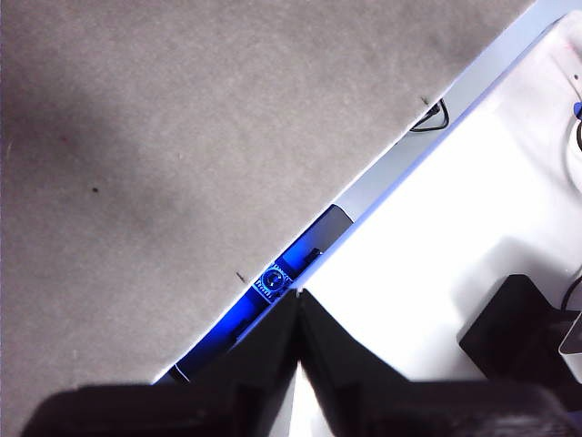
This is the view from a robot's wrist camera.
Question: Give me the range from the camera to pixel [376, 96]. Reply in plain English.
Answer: Relative to the camera, pixel [376, 96] sits at a depth of 13.4 inches.

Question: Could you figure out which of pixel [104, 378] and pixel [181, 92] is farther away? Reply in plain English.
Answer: Of pixel [104, 378] and pixel [181, 92], the one farther from the camera is pixel [181, 92].

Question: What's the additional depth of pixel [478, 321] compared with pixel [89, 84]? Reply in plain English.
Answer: Seen from the camera, pixel [478, 321] lies further off than pixel [89, 84] by about 2.9 inches.

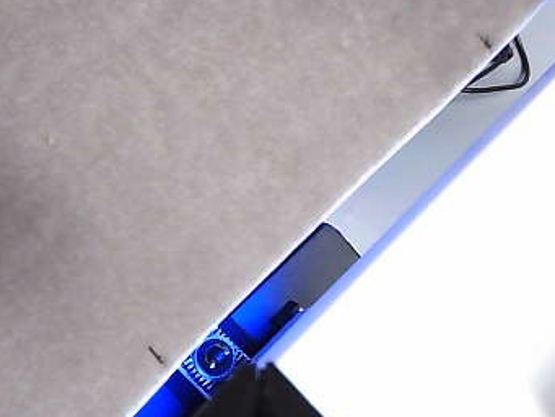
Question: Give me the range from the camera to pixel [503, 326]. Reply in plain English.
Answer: Relative to the camera, pixel [503, 326] sits at a depth of 13.4 inches.

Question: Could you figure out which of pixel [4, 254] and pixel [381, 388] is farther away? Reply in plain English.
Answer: Of pixel [4, 254] and pixel [381, 388], the one farther from the camera is pixel [381, 388].

